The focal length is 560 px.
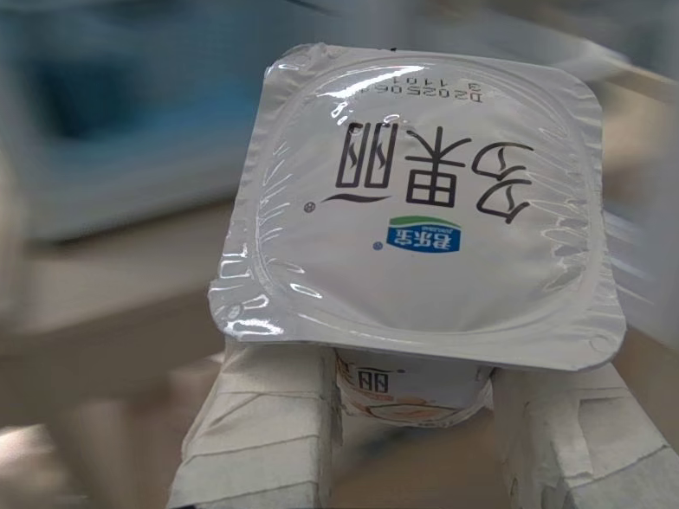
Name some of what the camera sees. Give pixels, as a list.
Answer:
- cup (422, 212)

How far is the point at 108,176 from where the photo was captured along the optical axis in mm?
564

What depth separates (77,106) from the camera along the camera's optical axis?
61.1cm

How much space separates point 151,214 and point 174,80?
0.616 ft

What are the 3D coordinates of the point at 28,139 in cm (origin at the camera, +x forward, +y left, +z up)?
(49.7, 26.9, 9.9)

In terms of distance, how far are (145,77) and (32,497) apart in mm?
526

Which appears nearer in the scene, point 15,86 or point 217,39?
point 15,86

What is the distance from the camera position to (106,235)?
567 millimetres

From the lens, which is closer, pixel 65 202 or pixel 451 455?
pixel 65 202

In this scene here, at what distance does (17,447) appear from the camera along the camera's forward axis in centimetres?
69.6

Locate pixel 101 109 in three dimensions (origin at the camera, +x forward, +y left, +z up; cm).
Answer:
(62.2, 25.7, 15.7)

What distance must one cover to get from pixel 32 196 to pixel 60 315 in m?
0.117

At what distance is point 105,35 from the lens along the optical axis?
60.9 centimetres

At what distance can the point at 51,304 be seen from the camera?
0.484 m

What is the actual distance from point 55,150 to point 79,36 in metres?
0.120

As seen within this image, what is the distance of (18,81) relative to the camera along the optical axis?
1.661 ft

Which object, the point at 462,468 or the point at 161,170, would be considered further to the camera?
the point at 462,468

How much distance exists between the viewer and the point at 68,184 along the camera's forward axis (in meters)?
0.550
